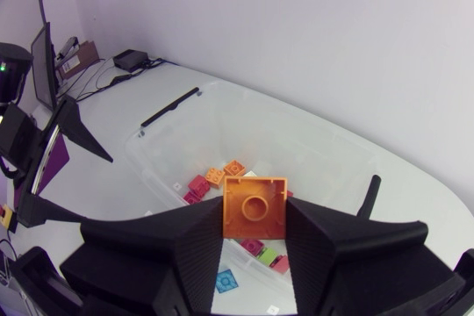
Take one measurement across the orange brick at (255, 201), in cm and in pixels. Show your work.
True span ≈ 3.3 cm
Endpoints: (255, 176), (255, 239)
Span in the image = 239 − 176 = 63 px
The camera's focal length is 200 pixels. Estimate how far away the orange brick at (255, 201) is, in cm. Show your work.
Distance = focal length × true span / span in the image = 200 × 3.3 / 63 = 10.5 cm
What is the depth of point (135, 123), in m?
0.509
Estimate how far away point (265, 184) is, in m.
0.105
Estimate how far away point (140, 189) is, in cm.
36.9
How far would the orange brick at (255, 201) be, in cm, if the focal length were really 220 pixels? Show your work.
Distance = focal length × true span / span in the image = 220 × 3.3 / 63 = 11.5 cm
